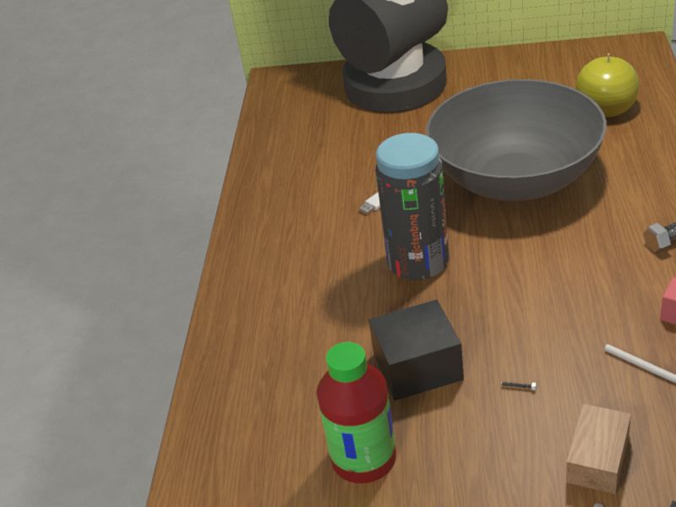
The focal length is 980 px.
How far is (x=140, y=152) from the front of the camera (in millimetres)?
2762

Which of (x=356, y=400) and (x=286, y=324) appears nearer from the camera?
(x=356, y=400)

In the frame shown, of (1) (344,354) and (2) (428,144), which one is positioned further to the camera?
(2) (428,144)

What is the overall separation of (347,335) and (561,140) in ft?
1.183

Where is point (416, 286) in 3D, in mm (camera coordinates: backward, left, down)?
(-978, -78, 32)

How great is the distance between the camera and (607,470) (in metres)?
0.751

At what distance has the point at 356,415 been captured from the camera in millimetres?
749

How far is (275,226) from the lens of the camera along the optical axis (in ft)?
3.548

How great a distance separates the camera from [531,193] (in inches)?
39.65

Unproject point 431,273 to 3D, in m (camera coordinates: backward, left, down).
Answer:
(-0.973, -0.093, 0.020)

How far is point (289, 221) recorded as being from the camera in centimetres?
108.5

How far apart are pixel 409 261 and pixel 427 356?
0.472ft

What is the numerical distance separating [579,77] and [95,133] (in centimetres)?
200.1

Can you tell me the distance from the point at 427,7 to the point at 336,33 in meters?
0.117

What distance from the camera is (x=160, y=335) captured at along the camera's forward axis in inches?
85.54

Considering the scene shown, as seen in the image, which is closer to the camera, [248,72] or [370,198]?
[370,198]

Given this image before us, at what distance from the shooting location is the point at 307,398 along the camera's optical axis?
0.882m
